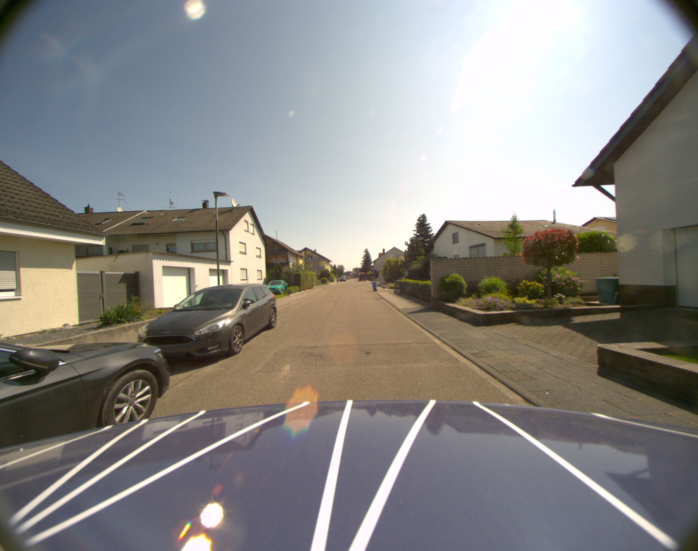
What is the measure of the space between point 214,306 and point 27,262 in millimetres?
5461

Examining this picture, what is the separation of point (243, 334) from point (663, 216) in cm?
1130

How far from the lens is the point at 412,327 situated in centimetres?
787

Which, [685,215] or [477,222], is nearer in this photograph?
[685,215]

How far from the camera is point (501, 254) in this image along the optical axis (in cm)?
2231

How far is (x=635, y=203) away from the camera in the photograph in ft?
23.6

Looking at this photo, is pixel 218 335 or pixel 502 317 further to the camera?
pixel 502 317

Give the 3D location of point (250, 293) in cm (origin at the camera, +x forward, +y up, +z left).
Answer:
(674, -41, 274)

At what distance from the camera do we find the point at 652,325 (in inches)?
231

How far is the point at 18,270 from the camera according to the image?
6.68m

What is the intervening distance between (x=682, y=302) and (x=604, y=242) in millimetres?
5262

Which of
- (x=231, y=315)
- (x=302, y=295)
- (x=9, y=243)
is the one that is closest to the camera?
(x=231, y=315)

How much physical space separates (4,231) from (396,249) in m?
77.3

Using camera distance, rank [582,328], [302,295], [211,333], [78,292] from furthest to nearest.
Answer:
[302,295] → [78,292] → [582,328] → [211,333]

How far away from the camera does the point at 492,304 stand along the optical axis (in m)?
7.47

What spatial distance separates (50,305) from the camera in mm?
7368

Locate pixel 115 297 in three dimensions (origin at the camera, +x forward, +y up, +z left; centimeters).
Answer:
(959, -75, 920)

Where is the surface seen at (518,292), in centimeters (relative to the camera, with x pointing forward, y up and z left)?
(931, -53, -637)

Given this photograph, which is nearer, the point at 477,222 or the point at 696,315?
the point at 696,315

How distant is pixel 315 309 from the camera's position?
12751 mm

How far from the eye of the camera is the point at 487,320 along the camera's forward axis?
6632 millimetres

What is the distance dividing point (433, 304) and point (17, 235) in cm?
1297

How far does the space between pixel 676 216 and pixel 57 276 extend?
57.6 feet
